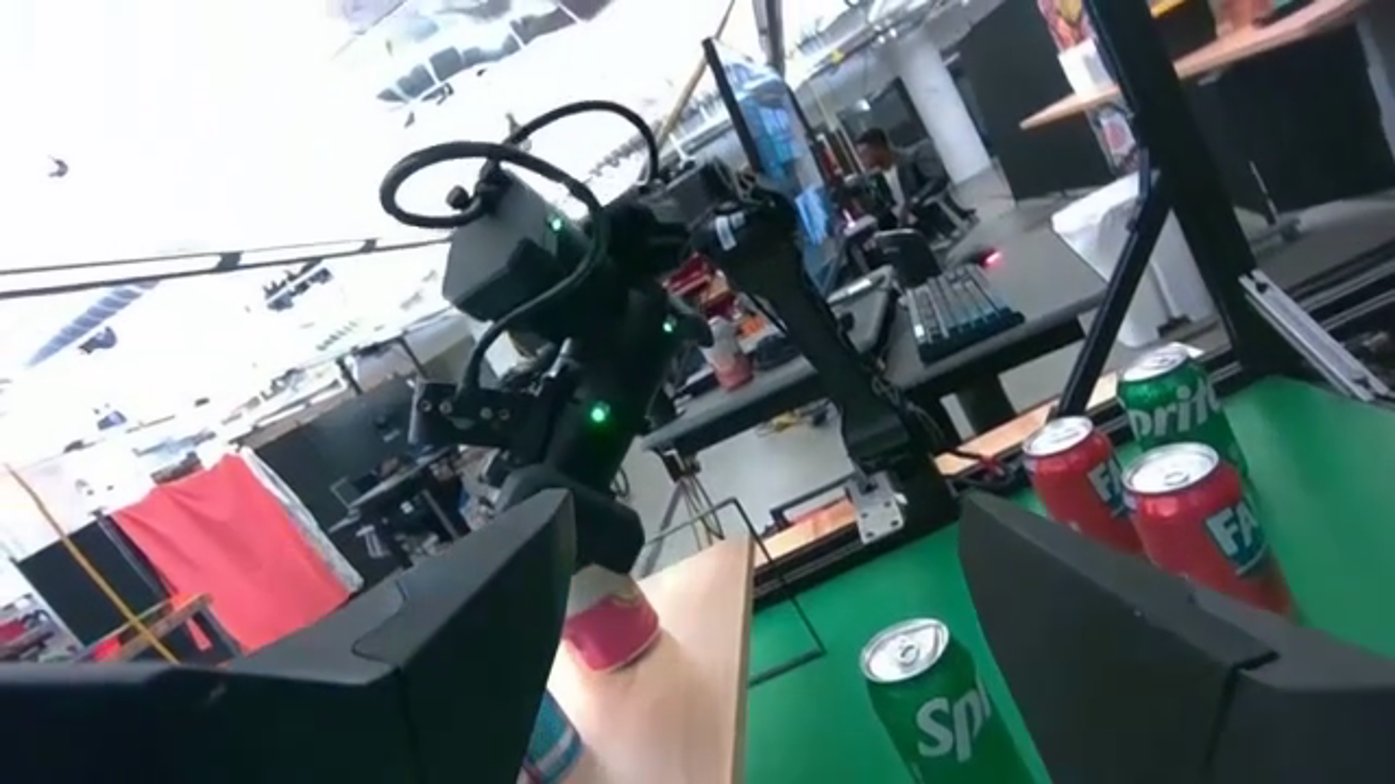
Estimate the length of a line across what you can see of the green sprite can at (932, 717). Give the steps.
Physical size: about 6.0 cm
Endpoints: (892, 738), (985, 691)
Apparent size = sqrt((985 - 892)^2 + (738 - 691)^2) = 104 px
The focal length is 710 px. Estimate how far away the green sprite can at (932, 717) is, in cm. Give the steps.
Depth = focal length * physical size / apparent size = 710 * 6.0 / 104 = 41.0 cm
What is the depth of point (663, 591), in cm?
62.0
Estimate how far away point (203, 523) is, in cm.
447.7
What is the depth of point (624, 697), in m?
0.491
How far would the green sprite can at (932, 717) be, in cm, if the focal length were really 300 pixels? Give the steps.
Depth = focal length * physical size / apparent size = 300 * 6.0 / 104 = 17.3 cm
